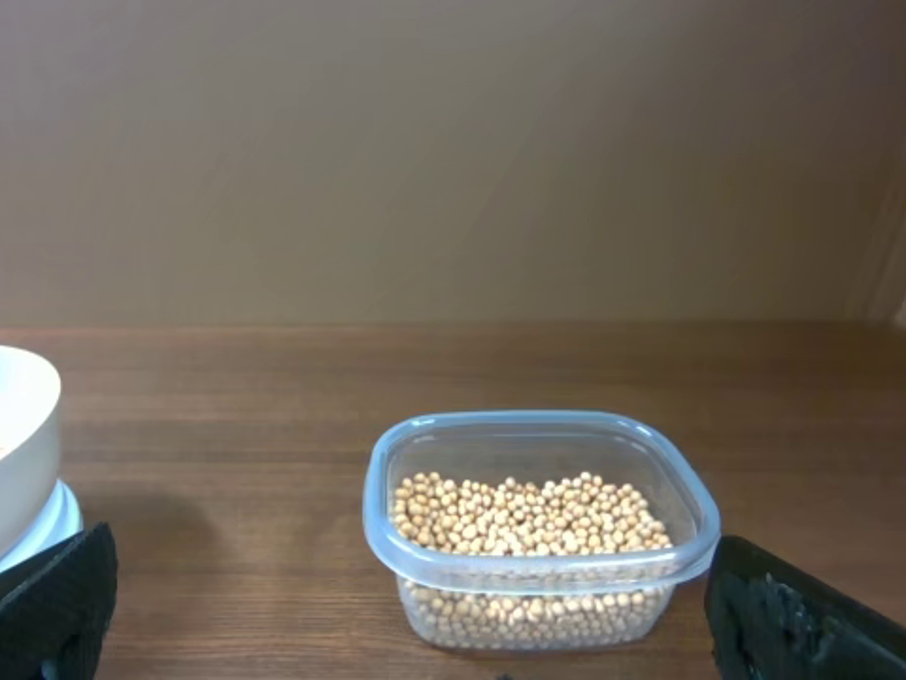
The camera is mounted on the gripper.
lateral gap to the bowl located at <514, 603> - right 43 millimeters
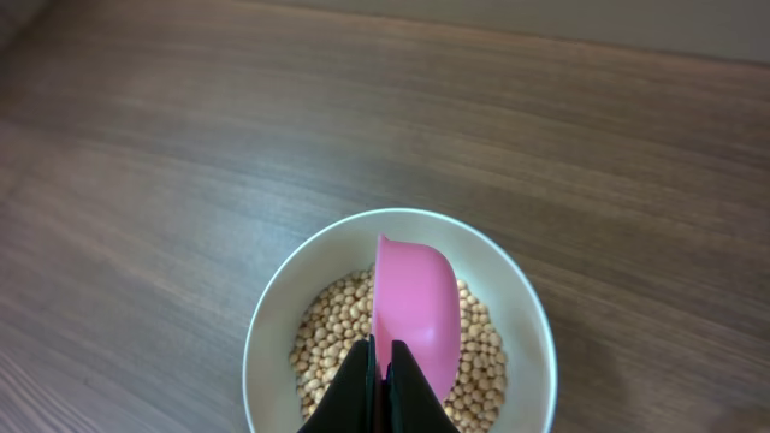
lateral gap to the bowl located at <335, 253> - left 32 millimeters
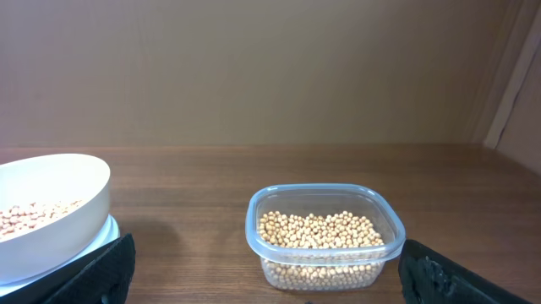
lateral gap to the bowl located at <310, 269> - right 41 millimeters
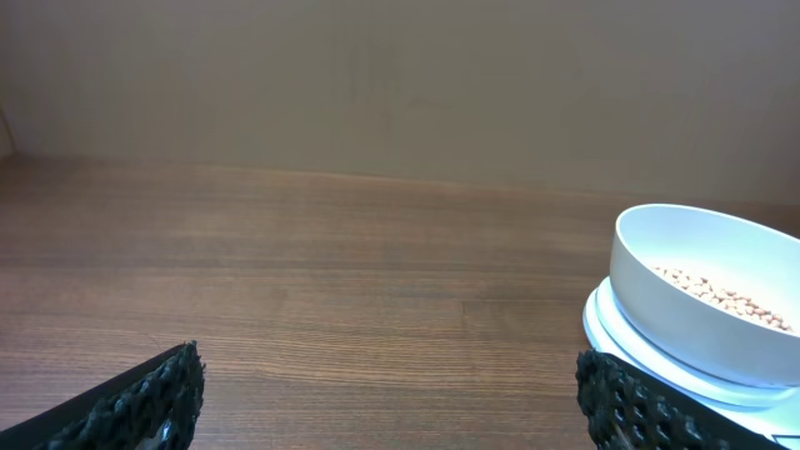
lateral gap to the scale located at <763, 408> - right 245 millimeters
